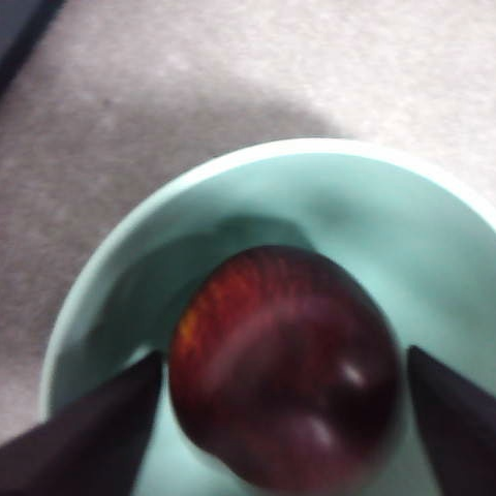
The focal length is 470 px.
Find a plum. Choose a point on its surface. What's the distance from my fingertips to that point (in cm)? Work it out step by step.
Where the fingertips would meet: at (290, 361), depth ~ 12.3 cm
Plum: at (284, 362), depth ~ 9.7 cm
Ahead = object depth - fingertip depth = 9.7 - 12.3 = -2.6 cm
Right of the fingertips ~ -0.1 cm
Down from the fingertips ~ -0.6 cm
Total distance = sqrt(ahead**2 + right**2 + down**2) = sqrt((-2.6)**2 + (-0.1)**2 + (-0.6)**2) = 2.7 cm
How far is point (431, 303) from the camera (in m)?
0.147
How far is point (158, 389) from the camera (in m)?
0.118
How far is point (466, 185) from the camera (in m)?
0.169
